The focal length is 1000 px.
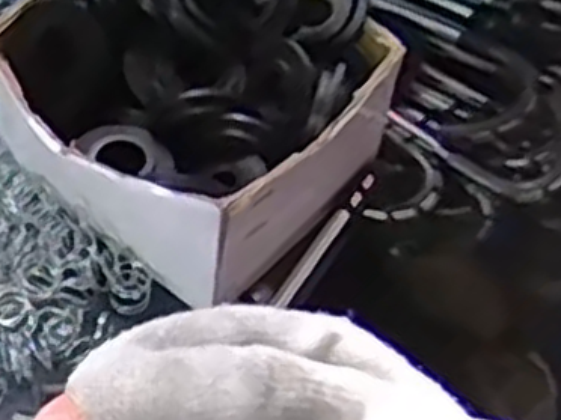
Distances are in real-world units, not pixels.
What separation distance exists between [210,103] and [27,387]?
14.6 centimetres

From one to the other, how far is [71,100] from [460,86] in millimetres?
196

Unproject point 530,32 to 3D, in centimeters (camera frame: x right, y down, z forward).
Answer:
(10.8, -7.9, 50.7)

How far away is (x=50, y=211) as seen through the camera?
0.440 meters

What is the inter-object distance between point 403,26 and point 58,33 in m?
0.179

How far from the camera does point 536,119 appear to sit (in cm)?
50.2

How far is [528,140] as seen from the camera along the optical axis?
52.7 cm

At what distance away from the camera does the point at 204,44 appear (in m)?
0.451

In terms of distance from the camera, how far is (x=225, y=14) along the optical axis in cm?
48.2

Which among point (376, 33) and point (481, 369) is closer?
point (376, 33)

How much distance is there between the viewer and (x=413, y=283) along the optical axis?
683 millimetres

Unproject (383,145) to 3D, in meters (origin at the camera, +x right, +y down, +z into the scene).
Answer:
(0.046, -0.030, 0.504)

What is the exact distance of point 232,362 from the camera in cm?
19.6

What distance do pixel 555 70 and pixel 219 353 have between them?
0.351 meters

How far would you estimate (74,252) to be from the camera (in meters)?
0.429

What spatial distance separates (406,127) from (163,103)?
0.419ft

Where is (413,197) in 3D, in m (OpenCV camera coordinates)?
(0.058, -0.005, 0.488)

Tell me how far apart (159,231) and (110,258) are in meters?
0.034

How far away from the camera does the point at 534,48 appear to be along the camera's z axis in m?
0.510
